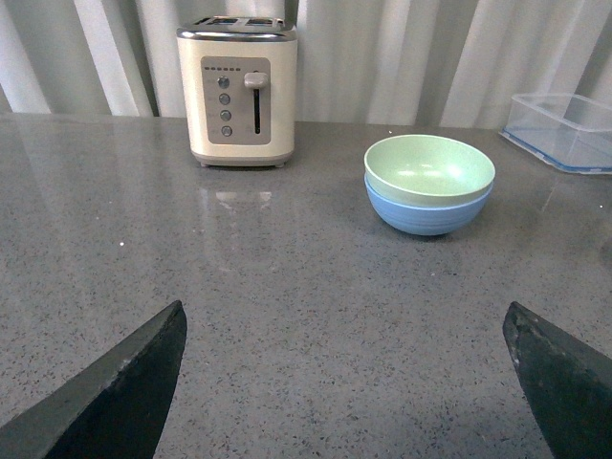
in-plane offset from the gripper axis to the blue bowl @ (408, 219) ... 9.8 cm to the right / 11.4 cm down
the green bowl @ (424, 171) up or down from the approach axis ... down
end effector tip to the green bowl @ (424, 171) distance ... 41.7 cm
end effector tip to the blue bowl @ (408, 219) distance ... 31.1 cm
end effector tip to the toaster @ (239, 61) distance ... 43.8 cm
